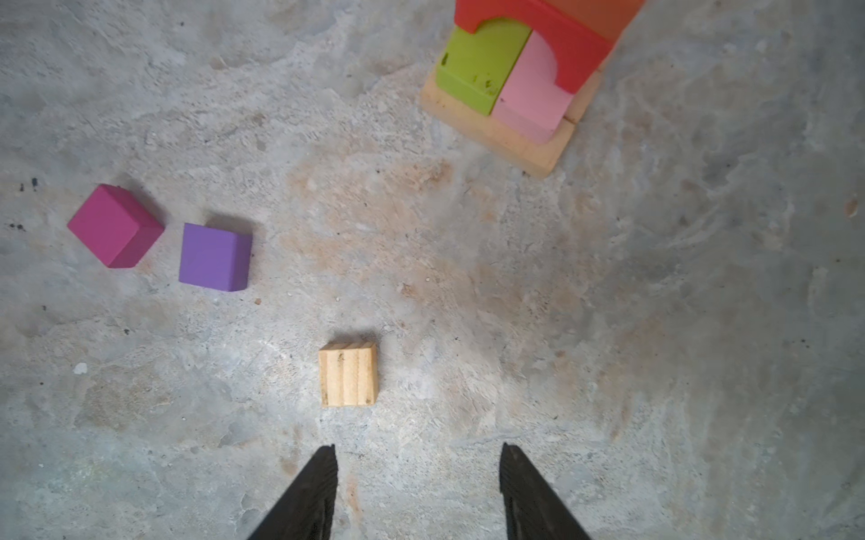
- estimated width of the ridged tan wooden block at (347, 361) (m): 0.031
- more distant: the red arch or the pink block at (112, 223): pink block
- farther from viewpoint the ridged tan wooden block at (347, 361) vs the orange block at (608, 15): ridged tan wooden block
